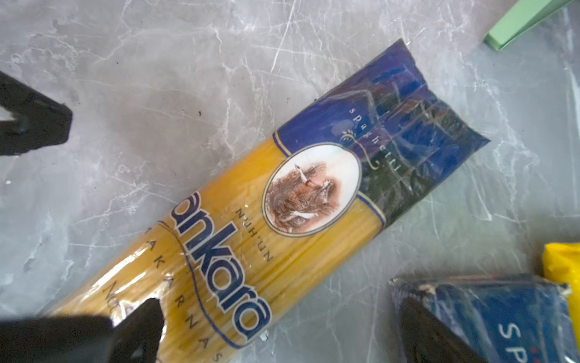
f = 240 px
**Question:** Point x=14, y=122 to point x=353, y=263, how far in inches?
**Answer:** roughly 6.6 inches

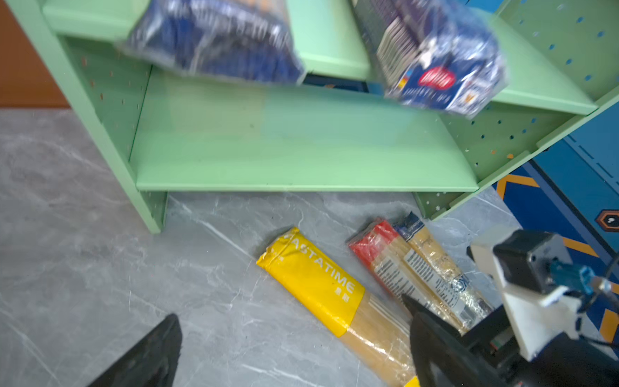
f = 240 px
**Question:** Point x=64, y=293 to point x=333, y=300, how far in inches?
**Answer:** roughly 13.2 inches

